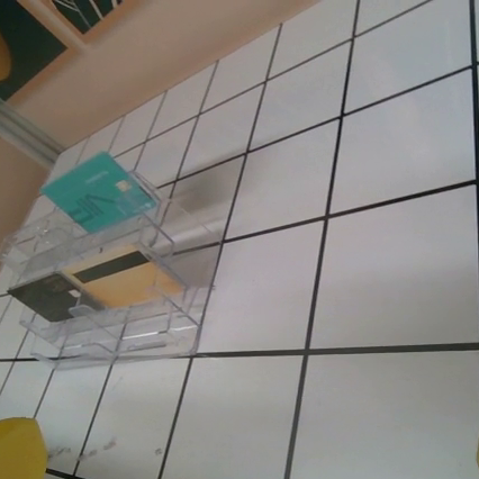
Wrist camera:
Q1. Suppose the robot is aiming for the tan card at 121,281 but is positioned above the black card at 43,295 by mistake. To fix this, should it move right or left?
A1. right

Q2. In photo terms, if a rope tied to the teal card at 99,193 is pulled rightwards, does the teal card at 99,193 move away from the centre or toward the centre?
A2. toward the centre

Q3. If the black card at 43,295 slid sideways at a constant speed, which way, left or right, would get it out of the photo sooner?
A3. left

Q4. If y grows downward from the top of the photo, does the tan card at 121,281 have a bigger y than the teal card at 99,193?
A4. yes

